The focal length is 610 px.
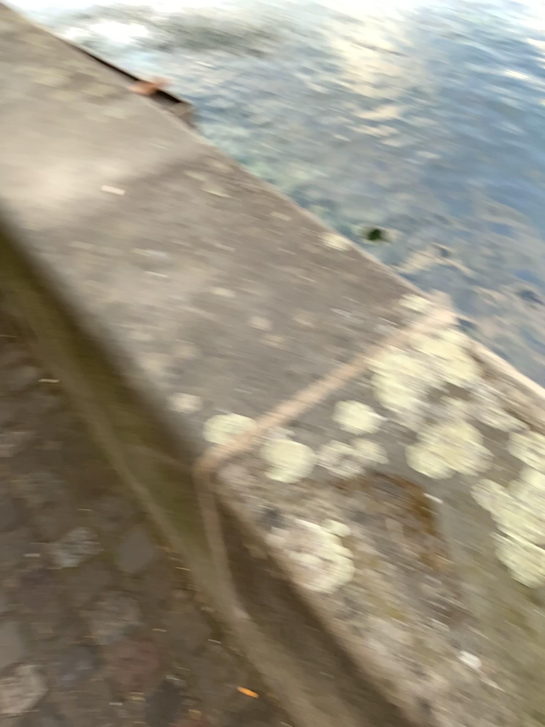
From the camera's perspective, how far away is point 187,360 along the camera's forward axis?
2.76 feet

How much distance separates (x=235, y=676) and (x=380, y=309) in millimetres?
789

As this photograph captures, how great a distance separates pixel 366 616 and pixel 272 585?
154 millimetres

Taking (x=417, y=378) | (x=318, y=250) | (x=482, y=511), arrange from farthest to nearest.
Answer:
(x=318, y=250) > (x=417, y=378) > (x=482, y=511)

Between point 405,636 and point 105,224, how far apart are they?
817 millimetres

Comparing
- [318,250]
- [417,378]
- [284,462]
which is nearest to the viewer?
[284,462]

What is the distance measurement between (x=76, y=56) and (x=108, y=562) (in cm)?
125

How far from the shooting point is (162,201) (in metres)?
1.11

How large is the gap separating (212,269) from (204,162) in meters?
0.34

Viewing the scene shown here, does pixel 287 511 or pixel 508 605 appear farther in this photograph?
pixel 287 511

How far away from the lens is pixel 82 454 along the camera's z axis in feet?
5.15

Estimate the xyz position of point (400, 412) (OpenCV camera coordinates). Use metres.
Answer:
(0.16, 0.06, 0.77)

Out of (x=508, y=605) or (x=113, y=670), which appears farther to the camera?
(x=113, y=670)

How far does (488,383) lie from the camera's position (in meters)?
0.80

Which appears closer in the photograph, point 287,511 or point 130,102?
point 287,511

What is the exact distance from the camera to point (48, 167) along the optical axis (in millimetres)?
1208

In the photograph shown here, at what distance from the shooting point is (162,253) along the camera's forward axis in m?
1.01

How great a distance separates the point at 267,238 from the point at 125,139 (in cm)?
47

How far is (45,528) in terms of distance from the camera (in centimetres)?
144

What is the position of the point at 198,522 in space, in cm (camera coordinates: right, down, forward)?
(-11, 24, 90)

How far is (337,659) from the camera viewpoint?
0.68 meters

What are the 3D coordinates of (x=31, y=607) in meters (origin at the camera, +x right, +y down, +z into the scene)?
(-0.52, 0.53, 1.32)

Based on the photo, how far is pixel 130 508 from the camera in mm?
1452
